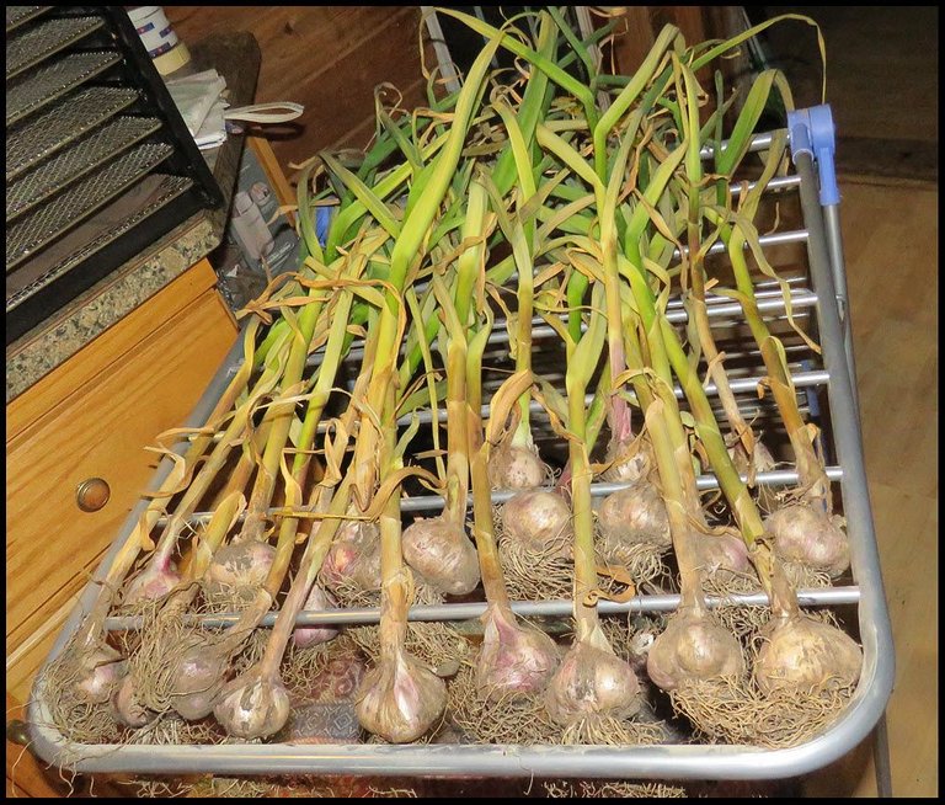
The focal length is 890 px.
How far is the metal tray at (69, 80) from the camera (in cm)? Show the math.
Edges: (6, 113), (117, 52)
True span ~ 11.7 cm
Span in pixels = sqrt((117 - 6)**2 + (113 - 52)**2) = 127 px
Depth = focal length * true span / span in pixels = 890 * 11.7 / 127 = 82.0 cm
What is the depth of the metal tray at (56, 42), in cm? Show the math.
Edges: (6, 69), (102, 17)
True span ~ 10.0 cm
Span in pixels = sqrt((102 - 6)**2 + (69 - 17)**2) = 109 px
Depth = focal length * true span / span in pixels = 890 * 10.0 / 109 = 81.7 cm
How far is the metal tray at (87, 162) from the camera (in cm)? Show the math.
Edges: (6, 208), (154, 117)
True span ~ 16.1 cm
Span in pixels = sqrt((154 - 6)**2 + (208 - 117)**2) = 174 px
Depth = focal length * true span / span in pixels = 890 * 16.1 / 174 = 82.4 cm
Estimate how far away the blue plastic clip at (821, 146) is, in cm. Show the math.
Edges: (816, 105), (825, 207)
True span ~ 9.3 cm
Span in pixels = sqrt((825 - 816)**2 + (207 - 105)**2) = 102 px
Depth = focal length * true span / span in pixels = 890 * 9.3 / 102 = 81.1 cm
